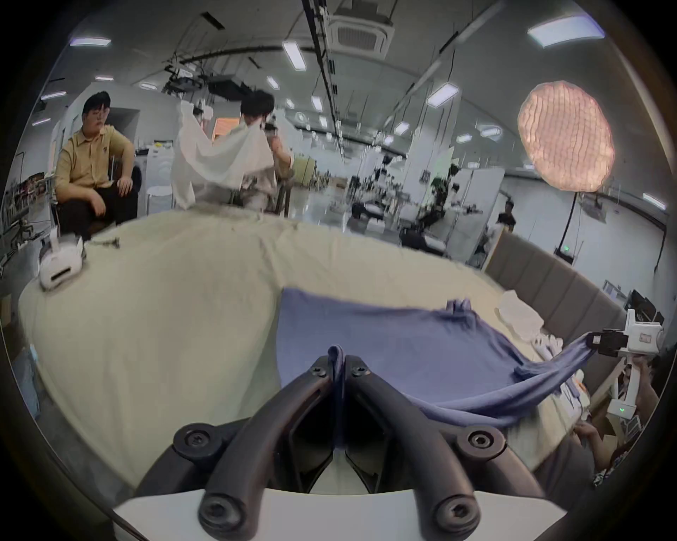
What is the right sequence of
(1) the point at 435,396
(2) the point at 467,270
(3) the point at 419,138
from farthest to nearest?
1. (3) the point at 419,138
2. (2) the point at 467,270
3. (1) the point at 435,396

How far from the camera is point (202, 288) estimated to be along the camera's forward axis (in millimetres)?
363

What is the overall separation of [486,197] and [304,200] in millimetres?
4018

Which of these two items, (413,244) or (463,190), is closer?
(413,244)

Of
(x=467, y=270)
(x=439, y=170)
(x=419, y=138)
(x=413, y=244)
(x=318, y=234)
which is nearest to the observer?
(x=318, y=234)

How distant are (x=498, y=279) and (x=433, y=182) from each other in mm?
2097

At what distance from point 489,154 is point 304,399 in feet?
30.315

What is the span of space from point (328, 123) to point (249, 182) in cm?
681.9

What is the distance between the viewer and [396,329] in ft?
1.403

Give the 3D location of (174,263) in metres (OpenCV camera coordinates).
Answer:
(-0.422, -0.020, 0.400)

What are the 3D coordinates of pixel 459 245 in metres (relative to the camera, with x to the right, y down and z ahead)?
(2.076, -0.441, 3.025)

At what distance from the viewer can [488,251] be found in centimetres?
284.8

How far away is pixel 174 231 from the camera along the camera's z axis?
549 mm

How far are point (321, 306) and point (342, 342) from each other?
101 mm

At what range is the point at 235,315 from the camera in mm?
331

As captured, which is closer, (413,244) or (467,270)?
(467,270)

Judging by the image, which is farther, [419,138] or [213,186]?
[419,138]

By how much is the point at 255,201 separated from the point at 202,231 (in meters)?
0.669

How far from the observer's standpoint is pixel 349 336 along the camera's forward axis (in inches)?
14.54

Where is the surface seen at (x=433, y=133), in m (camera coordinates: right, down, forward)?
(2.892, -4.221, 4.749)

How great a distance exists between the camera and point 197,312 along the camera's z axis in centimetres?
30.3

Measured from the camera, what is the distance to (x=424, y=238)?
2629 millimetres

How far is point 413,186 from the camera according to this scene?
17.690 ft
